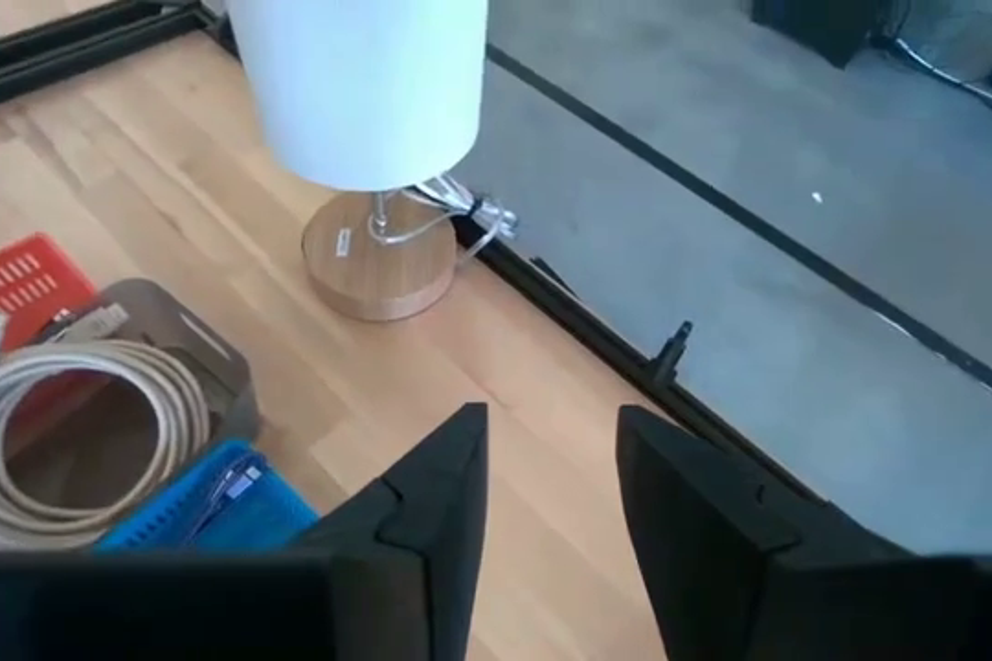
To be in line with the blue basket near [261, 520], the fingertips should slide 17 cm left.
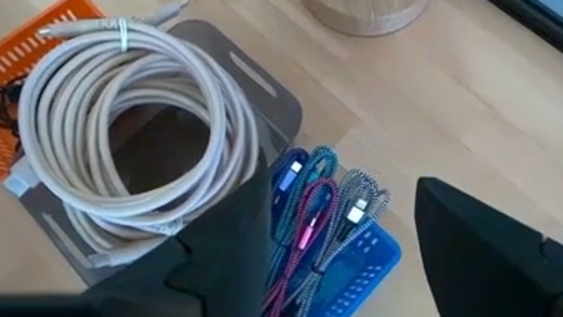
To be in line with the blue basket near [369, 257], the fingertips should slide 4 cm right.
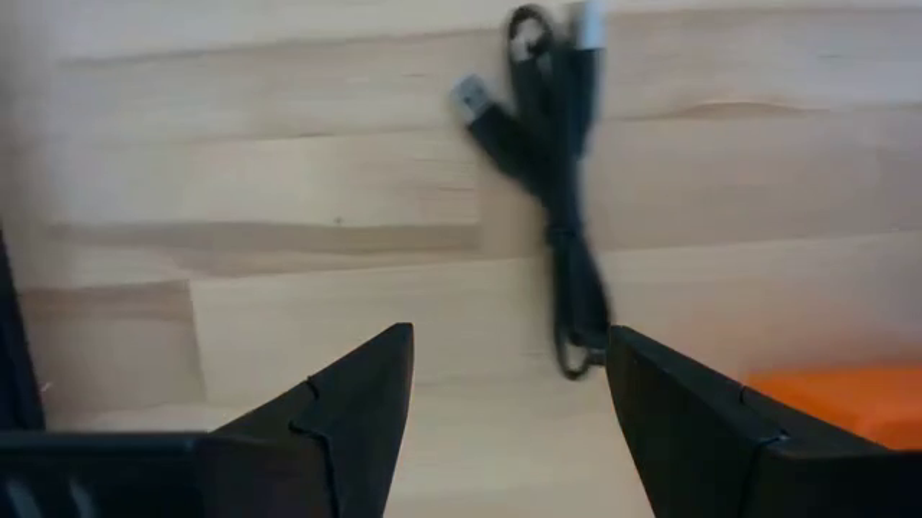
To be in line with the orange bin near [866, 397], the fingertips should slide 13 cm right.
